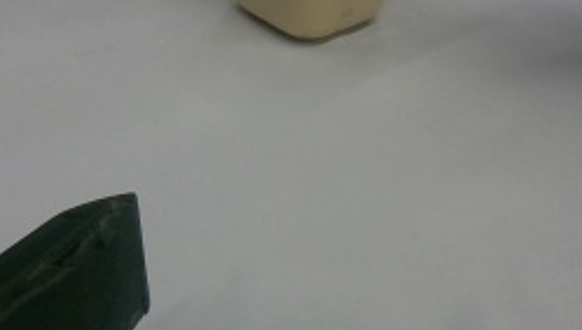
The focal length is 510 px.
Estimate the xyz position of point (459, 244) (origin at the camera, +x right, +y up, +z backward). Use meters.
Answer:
(0.070, -0.033, -0.204)

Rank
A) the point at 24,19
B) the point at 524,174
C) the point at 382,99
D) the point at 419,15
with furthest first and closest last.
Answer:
the point at 419,15 > the point at 24,19 > the point at 382,99 > the point at 524,174

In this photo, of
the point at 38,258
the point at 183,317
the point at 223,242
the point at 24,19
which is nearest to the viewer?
the point at 38,258

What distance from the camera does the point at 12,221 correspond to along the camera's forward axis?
0.206 meters

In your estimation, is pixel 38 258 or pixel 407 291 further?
pixel 407 291

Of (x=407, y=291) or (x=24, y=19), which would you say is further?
(x=24, y=19)

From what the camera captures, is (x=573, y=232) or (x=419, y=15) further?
(x=419, y=15)

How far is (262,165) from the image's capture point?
23.7cm

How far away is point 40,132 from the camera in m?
0.247

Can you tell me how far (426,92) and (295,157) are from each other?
0.098 meters

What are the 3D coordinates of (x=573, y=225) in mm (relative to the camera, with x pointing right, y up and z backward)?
(127, -27, -214)

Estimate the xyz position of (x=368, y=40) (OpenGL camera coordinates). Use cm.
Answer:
(5.1, 8.0, -33.1)

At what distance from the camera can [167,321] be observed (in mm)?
174

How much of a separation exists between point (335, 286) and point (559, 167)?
0.140 metres

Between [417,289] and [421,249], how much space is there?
0.020 m

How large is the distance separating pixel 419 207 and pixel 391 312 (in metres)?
0.057

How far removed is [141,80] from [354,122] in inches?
4.54

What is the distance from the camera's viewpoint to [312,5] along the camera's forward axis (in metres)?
0.304

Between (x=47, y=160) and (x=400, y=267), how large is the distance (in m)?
0.158

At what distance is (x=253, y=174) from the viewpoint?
231 millimetres

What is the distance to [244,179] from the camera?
0.752 ft

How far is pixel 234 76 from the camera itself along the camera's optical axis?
0.958 feet

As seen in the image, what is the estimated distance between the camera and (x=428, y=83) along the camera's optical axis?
0.298 metres
